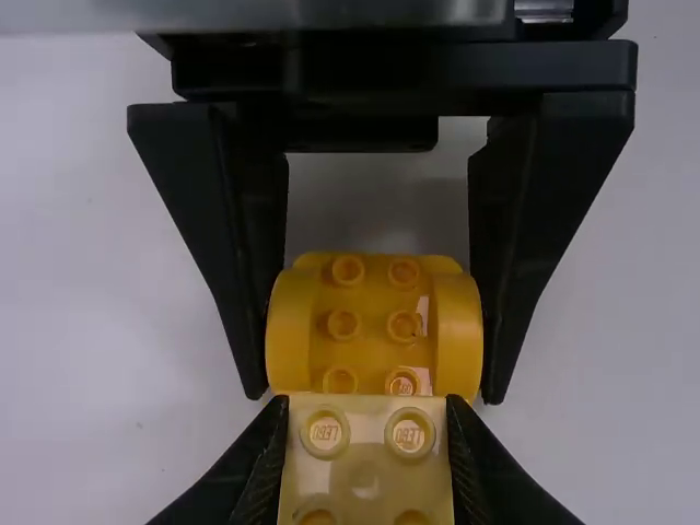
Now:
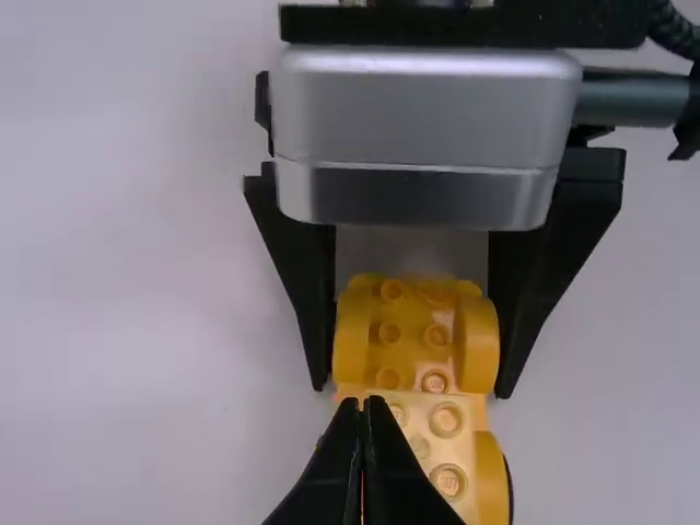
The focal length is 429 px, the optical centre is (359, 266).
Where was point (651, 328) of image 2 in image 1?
[677, 312]
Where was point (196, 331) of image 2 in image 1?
[118, 331]
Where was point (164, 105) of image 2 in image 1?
[100, 78]
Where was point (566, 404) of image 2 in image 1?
[574, 409]
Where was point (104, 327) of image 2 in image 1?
[8, 329]
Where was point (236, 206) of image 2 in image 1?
hidden
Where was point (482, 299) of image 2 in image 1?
[463, 277]
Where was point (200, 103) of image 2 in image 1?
[141, 74]
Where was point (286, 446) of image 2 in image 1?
hidden
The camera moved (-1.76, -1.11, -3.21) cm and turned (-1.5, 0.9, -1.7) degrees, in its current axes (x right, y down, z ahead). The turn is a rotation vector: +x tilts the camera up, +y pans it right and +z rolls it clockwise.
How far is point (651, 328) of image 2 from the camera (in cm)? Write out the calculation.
Match in image 1: (677, 312)
Lens distortion: small
With the camera's turn undone = (677, 312) rotated by (1.5, -0.9, 1.7) degrees = (665, 309)
Shift in y = 309 - 328 = -19 px
Pixels from centre = 309 - 266 = 43 px
Depth = (focal length * move down - pixels from centre * move ahead) / shift = (429 * (-1.11) - 43 * (-3.21)) / (-19) = (-476.19 - (-138.03)) / (-19) = -338.16 / (-19) = 17.8 cm
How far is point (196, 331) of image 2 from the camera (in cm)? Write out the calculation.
Match in image 1: (118, 331)
Lens distortion: small
With the camera's turn undone = (118, 331) rotated by (1.5, -0.9, 1.7) degrees = (108, 313)
Shift in x = 108 - 196 = -88 px
Pixels from centre = 108 - 359 = -251 px
Depth = (focal length * move right - pixels from centre * move ahead) / shift = (429 * (-1.76) - (-251) * (-3.21)) / (-88) = (-755.04 - 805.71) / (-88) = -1560.75 / (-88) = 17.7 cm
